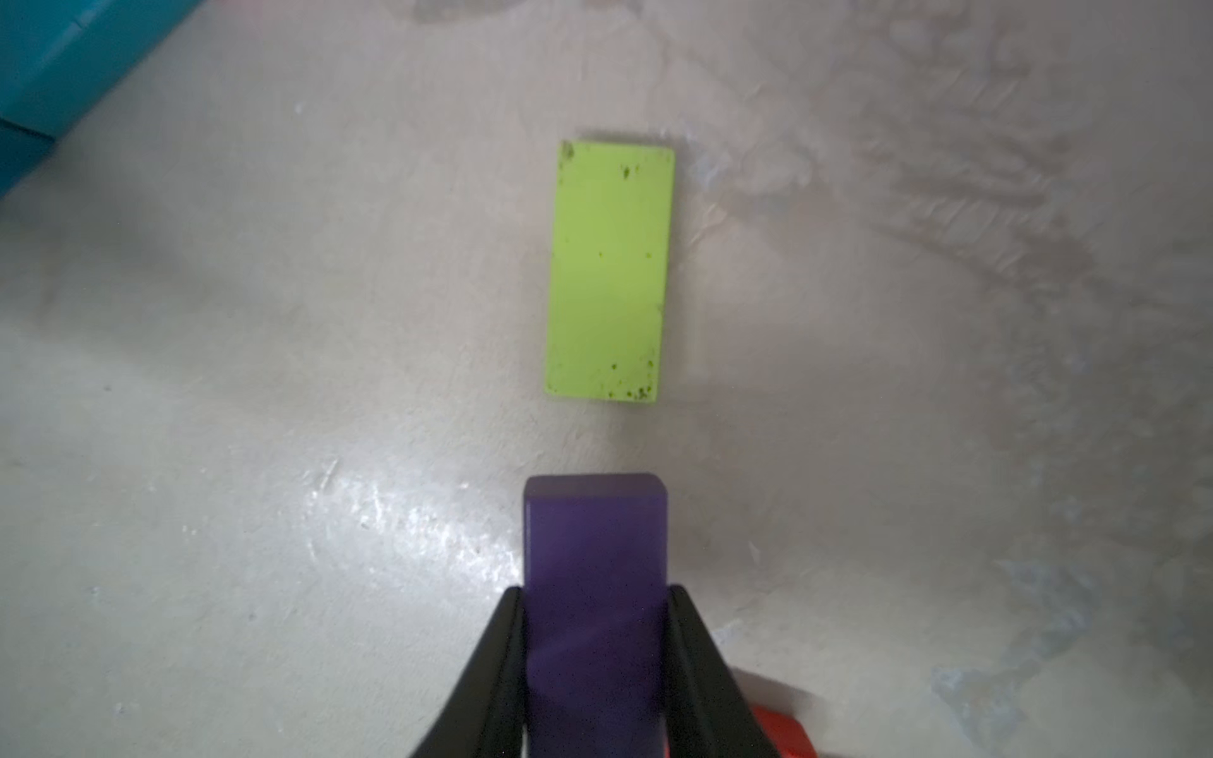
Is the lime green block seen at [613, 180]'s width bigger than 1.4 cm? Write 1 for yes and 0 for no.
1
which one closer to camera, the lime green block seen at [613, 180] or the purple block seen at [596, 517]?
The purple block sits closer.
